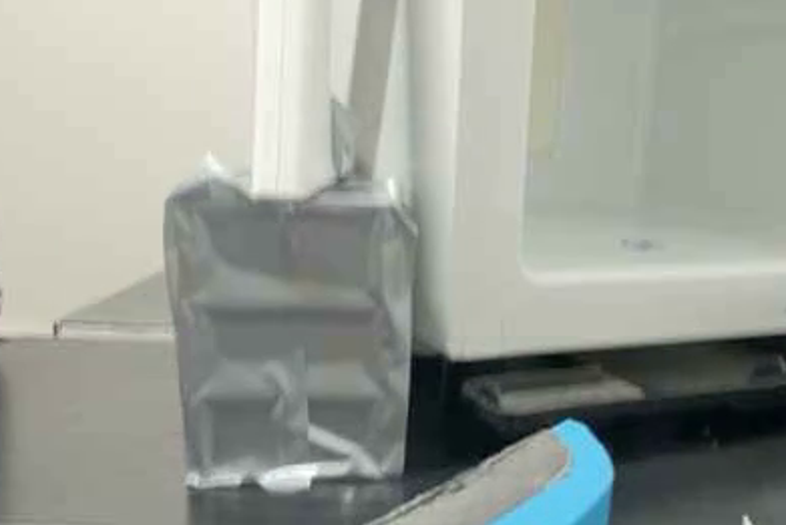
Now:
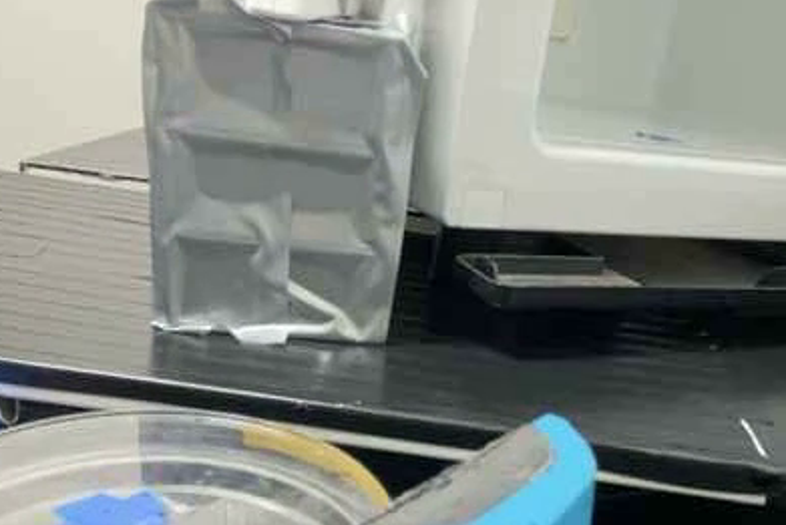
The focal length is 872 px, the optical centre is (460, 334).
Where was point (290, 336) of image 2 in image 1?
[314, 480]
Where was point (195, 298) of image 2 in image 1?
[225, 452]
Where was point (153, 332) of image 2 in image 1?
[188, 491]
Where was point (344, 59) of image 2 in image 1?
[343, 227]
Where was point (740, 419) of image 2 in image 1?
[743, 519]
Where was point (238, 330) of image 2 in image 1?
[265, 480]
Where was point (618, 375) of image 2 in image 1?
[625, 484]
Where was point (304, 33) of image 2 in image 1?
[305, 208]
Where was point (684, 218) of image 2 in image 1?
[673, 323]
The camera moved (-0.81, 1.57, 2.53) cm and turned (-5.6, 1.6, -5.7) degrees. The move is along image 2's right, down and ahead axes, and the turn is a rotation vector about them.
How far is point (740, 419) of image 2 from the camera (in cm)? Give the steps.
Same point in image 1: (743, 519)
Lens distortion: small
Corrected for the turn = (743, 519) rotated by (5.6, -1.6, 5.7) degrees = (697, 456)
Parallax in x = 697 − 740 = -43 px
Pixels from centre = 697 − 460 = 237 px
Depth = (focal length × move right − pixels from centre × move ahead) / parallax = (872 × (-0.81) − 237 × 2.53) / (-43) = (-706.32 − 599.61) / (-43) = -1305.93 / (-43) = 30.4 cm
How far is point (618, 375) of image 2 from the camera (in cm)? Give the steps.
Same point in image 1: (625, 484)
Lens distortion: small
Corrected for the turn = (625, 484) rotated by (5.6, -1.6, 5.7) degrees = (587, 411)
Parallax in y = 411 − 375 = 36 px
Pixels from centre = 411 − 334 = 77 px
Depth = (focal length × move down − pixels from centre × move ahead) / parallax = (872 × 1.57 − 77 × 2.53) / 36 = (1369.04 − 194.81) / 36 = 1174.23 / 36 = 32.6 cm
